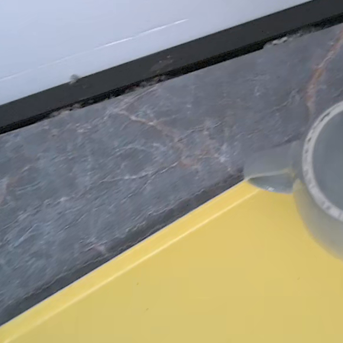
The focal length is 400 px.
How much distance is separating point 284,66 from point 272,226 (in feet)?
0.38

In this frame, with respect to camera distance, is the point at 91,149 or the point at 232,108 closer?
the point at 232,108

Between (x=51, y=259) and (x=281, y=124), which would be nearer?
(x=281, y=124)

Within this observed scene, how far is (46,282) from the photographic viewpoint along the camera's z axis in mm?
336

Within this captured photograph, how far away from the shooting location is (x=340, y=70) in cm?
26.8

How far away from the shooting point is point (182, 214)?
0.30 meters

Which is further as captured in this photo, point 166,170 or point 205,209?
point 166,170

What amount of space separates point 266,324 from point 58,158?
0.21 m

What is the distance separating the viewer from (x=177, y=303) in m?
0.28

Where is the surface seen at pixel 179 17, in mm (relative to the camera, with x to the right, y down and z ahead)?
(9, -118, 333)

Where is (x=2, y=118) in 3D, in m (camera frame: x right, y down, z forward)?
(-0.144, -0.046, 0.419)

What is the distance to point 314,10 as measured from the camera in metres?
0.30

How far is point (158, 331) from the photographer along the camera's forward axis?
284 millimetres

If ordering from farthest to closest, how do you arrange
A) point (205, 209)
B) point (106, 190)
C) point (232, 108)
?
point (106, 190) > point (232, 108) > point (205, 209)

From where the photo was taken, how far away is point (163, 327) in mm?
283

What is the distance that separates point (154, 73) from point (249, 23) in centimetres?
9.2

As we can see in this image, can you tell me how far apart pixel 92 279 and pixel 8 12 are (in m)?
0.19

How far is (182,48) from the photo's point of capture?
0.36 metres

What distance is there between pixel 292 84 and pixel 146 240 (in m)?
0.15

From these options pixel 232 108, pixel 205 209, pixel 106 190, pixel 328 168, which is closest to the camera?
pixel 328 168

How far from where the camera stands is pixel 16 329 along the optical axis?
1.073 ft

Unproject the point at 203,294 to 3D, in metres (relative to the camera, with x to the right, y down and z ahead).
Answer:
(0.024, 0.078, 0.275)

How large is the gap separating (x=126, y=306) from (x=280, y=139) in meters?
0.15
